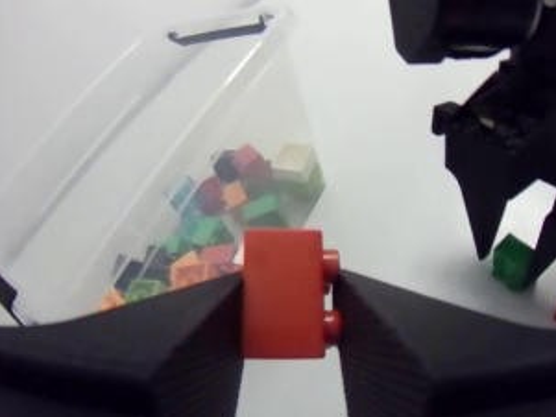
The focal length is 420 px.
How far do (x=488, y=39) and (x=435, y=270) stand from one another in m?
0.199

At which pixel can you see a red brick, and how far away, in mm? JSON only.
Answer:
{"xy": [283, 296], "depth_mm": 106}

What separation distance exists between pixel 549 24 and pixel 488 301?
0.194 meters

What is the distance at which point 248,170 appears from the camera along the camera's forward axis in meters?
0.298

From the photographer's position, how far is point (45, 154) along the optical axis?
0.320 meters

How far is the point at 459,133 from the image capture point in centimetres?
23.4

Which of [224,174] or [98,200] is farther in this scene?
[98,200]

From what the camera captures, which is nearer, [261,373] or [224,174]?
[224,174]

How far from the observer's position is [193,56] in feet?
1.264

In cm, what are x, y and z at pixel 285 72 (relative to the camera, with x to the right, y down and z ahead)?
(0.5, -10.4, 31.0)

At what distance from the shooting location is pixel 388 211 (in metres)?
0.359

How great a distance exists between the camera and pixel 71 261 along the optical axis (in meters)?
0.342

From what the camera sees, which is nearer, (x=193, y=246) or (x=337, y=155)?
(x=193, y=246)

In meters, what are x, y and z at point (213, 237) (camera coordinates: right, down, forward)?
(-0.043, 0.019, 0.278)

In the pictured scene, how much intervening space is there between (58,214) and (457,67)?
0.454 metres

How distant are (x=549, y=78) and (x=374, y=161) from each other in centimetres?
23.4

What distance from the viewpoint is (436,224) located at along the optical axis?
1.082 feet

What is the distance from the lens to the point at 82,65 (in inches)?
23.38
